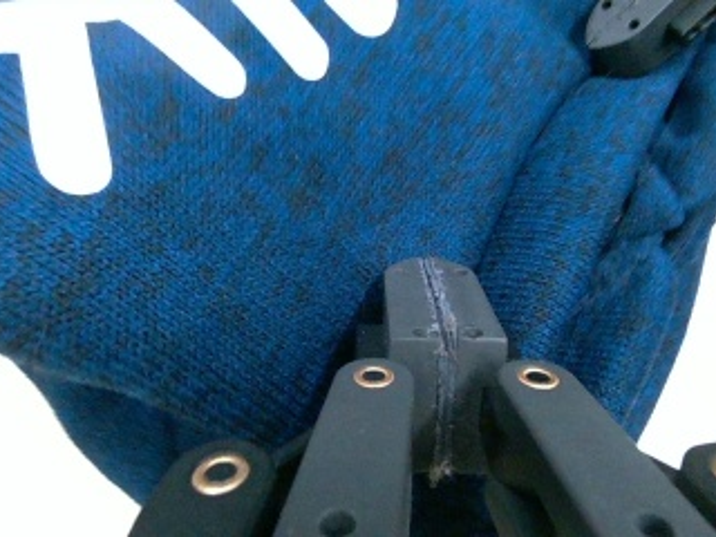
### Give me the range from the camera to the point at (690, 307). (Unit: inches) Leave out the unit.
5.4

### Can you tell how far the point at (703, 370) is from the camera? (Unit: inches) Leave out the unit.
5.2

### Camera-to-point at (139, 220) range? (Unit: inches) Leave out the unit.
4.0

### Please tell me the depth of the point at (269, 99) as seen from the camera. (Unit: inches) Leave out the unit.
4.8

